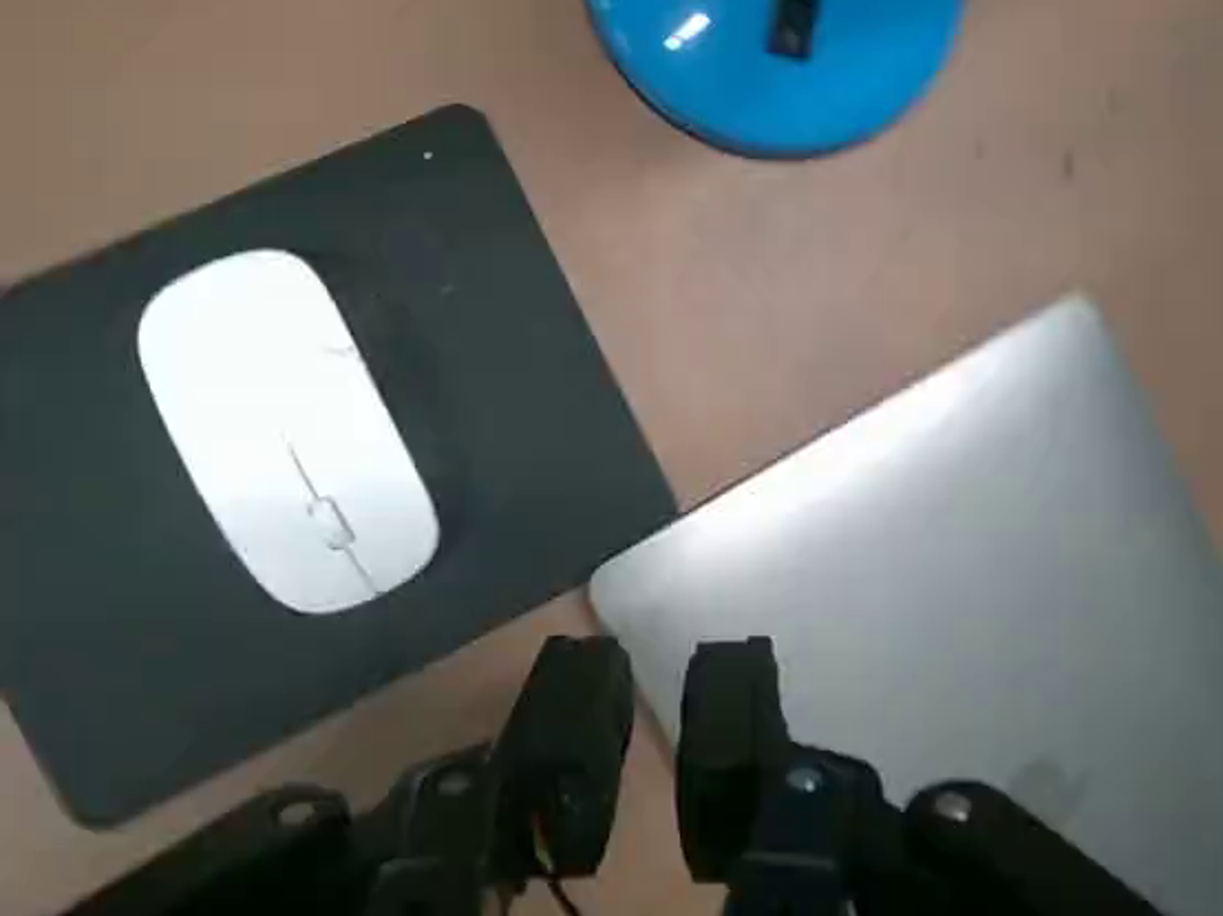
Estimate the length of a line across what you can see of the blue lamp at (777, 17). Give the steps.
Physical span ~ 13.1 cm
Opposite edges: (592, 17), (959, 17)
Span in pixels = 959 - 592 = 367 px
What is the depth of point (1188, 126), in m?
0.334
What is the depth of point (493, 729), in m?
0.280
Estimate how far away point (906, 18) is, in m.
0.304
